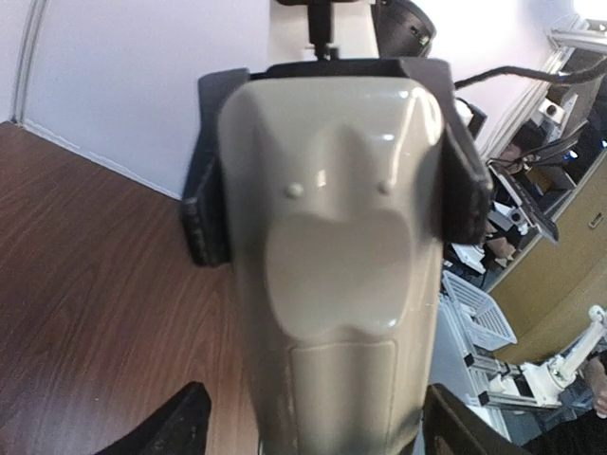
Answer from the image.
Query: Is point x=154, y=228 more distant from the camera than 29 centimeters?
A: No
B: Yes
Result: B
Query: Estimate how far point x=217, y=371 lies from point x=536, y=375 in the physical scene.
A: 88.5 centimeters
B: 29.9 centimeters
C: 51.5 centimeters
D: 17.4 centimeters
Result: A
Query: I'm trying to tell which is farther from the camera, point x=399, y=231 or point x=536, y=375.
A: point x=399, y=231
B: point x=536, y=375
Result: B
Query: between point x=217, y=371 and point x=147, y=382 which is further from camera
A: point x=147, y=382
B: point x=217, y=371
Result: B
